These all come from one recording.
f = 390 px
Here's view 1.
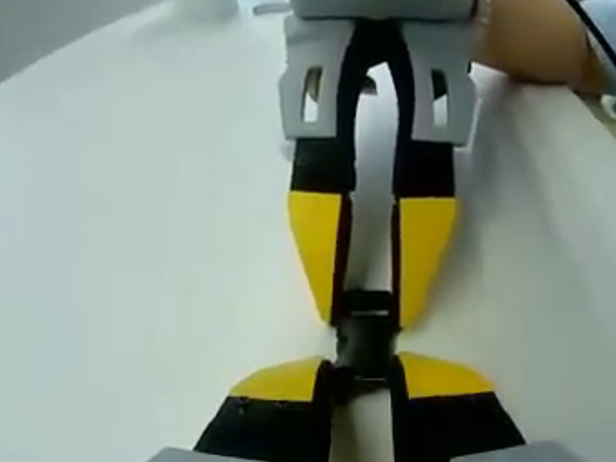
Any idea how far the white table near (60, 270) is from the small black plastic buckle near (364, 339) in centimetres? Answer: 16.6 cm
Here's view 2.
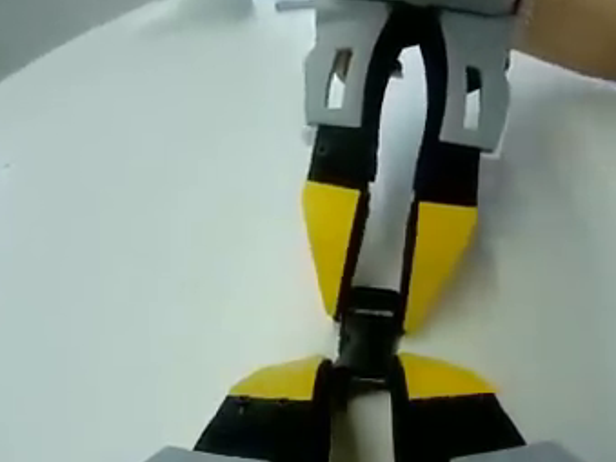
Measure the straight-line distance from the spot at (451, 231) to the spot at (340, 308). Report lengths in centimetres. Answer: 4.8 cm or so.
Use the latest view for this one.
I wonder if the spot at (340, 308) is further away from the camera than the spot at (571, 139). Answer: nope
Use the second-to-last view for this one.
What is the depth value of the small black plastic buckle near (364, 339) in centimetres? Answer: I'd estimate 12.8 cm.
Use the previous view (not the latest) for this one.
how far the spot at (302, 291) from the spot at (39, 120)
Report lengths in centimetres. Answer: It's about 42.8 cm.
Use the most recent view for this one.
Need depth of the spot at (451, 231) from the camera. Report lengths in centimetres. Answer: Roughly 12.7 cm from the viewpoint.
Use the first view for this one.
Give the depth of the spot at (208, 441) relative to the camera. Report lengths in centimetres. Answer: 7.1 cm from the camera.
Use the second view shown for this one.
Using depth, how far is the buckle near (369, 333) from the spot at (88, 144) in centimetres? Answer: approx 29.0 cm
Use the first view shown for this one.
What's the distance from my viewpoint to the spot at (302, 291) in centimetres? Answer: Close to 15.8 cm.
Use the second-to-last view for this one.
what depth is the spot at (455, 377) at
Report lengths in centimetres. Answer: 8.9 cm from the camera.
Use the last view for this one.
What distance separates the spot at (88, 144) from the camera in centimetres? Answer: Close to 29.2 cm.
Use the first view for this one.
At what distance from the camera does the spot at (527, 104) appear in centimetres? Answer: Roughly 26.1 cm.
